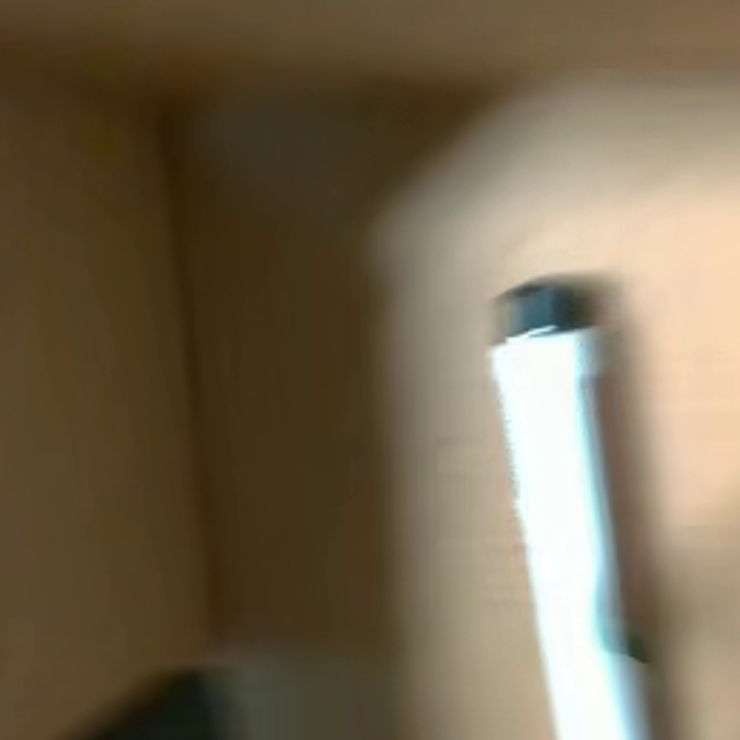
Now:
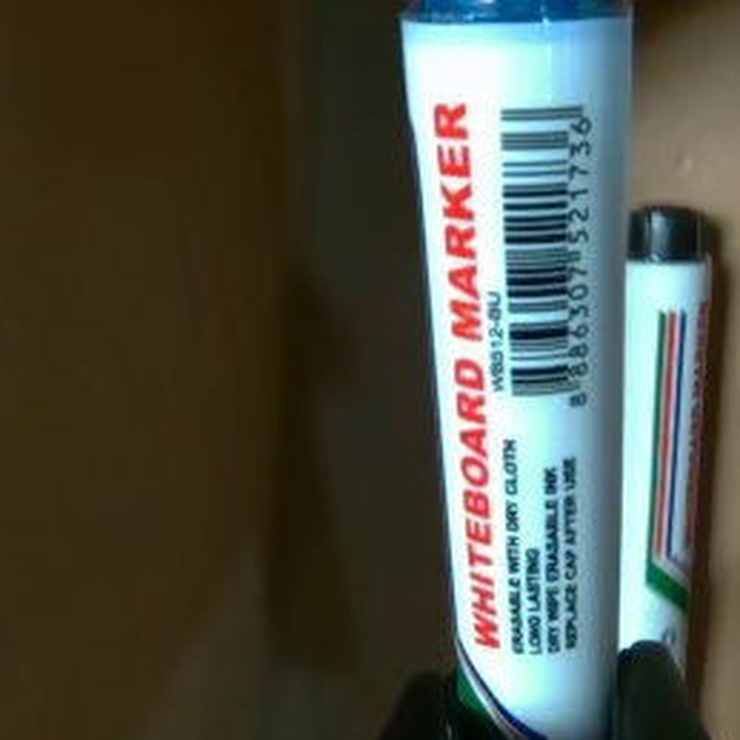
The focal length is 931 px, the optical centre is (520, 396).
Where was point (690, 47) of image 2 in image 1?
[514, 123]
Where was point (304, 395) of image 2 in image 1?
[215, 518]
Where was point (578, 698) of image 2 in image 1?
moved
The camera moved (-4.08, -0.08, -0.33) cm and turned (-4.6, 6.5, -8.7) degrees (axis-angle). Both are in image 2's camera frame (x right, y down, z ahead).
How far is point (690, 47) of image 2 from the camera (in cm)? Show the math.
Match in image 1: (514, 123)
Lens distortion: small
With the camera's turn undone = (514, 123) rotated by (4.6, -6.5, 8.7) degrees = (455, 33)
Disparity in x = 455 - 690 = -235 px
Pixels from centre = 455 - 520 = -65 px
Depth = (focal length × move right - pixels from centre × move ahead) / disparity = (931 × (-4.08) - (-65) × (-0.33)) / (-235) = (-3798.48 - 21.45) / (-235) = -3819.93 / (-235) = 16.3 cm
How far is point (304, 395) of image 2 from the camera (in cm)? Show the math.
Match in image 1: (215, 518)
Lens distortion: small
With the camera's turn undone = (215, 518) rotated by (4.6, -6.5, 8.7) degrees = (85, 389)
Disparity in x = 85 - 304 = -219 px
Pixels from centre = 85 - 520 = -435 px
Depth = (focal length × move right - pixels from centre × move ahead) / disparity = (931 × (-4.08) - (-435) × (-0.33)) / (-219) = (-3798.48 - 143.55) / (-219) = -3942.03 / (-219) = 18.0 cm
